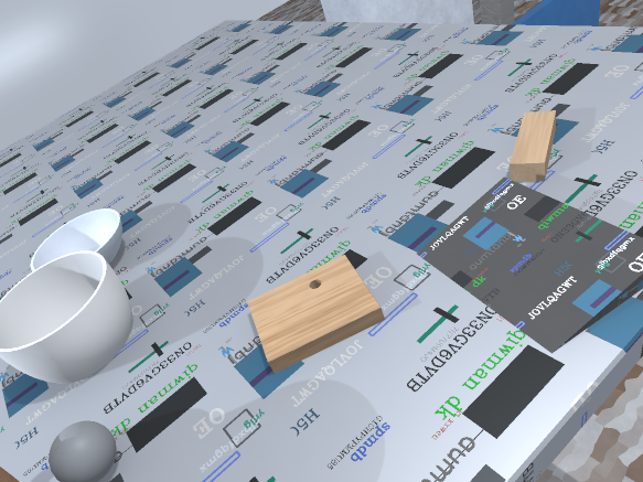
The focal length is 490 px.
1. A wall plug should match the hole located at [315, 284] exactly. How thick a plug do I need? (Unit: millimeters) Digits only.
9
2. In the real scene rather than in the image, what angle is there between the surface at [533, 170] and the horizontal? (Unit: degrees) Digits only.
90
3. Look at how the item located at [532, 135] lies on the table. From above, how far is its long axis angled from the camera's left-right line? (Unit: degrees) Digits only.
66
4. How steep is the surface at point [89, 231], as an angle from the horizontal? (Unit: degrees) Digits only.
55
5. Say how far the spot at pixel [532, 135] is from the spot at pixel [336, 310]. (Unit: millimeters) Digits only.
224
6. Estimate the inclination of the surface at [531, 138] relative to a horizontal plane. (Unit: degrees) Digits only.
0
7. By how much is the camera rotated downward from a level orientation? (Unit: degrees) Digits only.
37
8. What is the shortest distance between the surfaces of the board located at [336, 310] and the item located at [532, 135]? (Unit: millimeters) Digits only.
147
